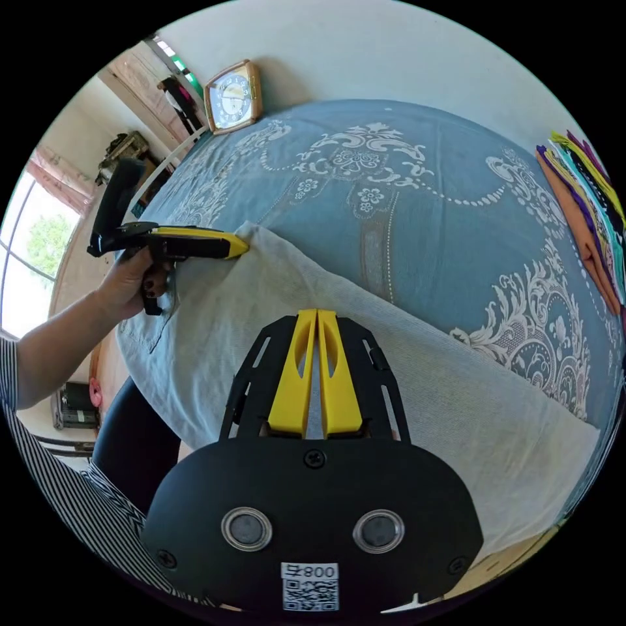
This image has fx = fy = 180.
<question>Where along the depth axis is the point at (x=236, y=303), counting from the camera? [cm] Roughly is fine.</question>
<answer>roughly 28 centimeters</answer>
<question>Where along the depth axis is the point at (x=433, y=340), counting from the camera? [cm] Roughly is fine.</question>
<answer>roughly 20 centimeters</answer>
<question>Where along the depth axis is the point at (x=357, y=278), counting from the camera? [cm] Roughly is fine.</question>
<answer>roughly 27 centimeters</answer>
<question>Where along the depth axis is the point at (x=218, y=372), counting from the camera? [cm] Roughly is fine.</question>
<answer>roughly 27 centimeters</answer>
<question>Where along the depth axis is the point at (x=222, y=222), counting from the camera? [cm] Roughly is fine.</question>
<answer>roughly 41 centimeters</answer>
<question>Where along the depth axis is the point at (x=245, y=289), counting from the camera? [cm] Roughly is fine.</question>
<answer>roughly 29 centimeters</answer>
